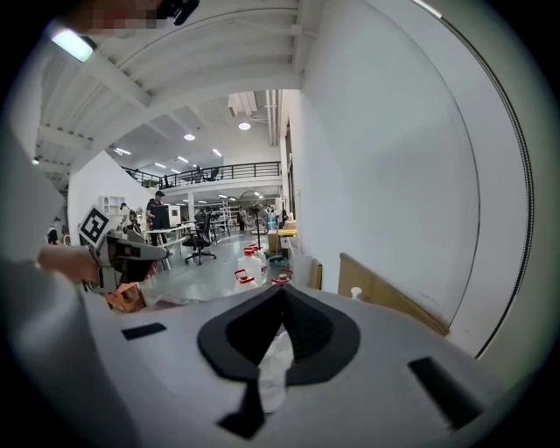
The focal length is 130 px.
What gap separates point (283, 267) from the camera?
7.379 feet

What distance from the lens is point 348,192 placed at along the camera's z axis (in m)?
0.63

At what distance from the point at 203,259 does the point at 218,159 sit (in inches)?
222.50

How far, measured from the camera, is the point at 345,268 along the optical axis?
65.4 centimetres

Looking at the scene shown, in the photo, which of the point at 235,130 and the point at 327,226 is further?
the point at 235,130

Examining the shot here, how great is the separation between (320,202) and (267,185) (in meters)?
5.75

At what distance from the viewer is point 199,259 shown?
8.029 feet

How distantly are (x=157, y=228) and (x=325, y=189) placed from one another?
3.10 metres

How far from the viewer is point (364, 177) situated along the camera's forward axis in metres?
0.49

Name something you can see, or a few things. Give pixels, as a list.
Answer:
- white cloth strip (273,372)

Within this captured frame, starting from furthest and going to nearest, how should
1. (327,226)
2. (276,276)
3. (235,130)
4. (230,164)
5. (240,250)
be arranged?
(230,164) > (235,130) > (240,250) > (276,276) > (327,226)

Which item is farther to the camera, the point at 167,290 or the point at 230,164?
the point at 230,164

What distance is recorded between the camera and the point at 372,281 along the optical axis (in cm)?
42.5

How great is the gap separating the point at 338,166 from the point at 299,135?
1.27m

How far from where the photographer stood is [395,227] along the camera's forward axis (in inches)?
13.63

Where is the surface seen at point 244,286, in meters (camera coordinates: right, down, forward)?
(-0.301, 0.571, 1.033)

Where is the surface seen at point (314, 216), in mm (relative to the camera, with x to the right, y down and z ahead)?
(346, -31, 1287)

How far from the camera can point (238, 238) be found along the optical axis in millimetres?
4927
